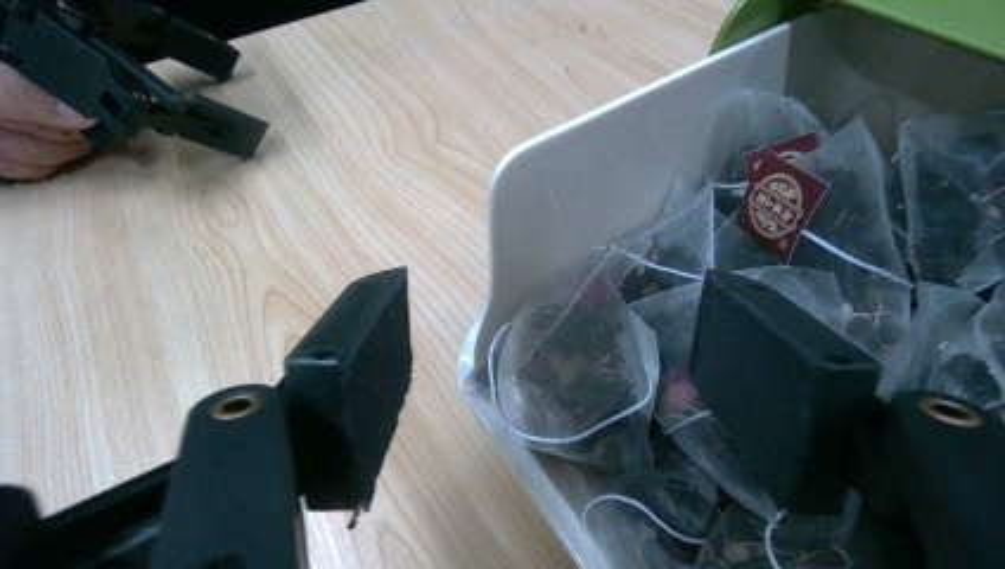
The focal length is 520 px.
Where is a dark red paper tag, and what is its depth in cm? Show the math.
Position in the image: (783, 195)
Edges: (757, 241), (795, 170)
Span in pixels = √((795 - 757)² + (241 - 170)²) = 81 px
Physical span ≈ 1.8 cm
Distance from the camera = focal length × physical span / span in pixels = 520 × 1.8 / 81 = 11.6 cm
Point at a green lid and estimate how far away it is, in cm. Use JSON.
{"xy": [954, 24], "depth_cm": 10.9}
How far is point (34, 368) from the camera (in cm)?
20.9
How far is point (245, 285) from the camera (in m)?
0.234
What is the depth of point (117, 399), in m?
0.200
